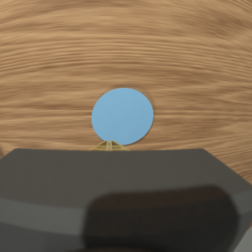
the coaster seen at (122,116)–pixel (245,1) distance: 0.306 m
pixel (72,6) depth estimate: 0.167 m
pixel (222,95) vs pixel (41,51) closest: Pixel (41,51)
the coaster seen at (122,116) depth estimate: 0.250 m
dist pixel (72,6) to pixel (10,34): 0.094 m
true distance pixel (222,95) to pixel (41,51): 0.298 m
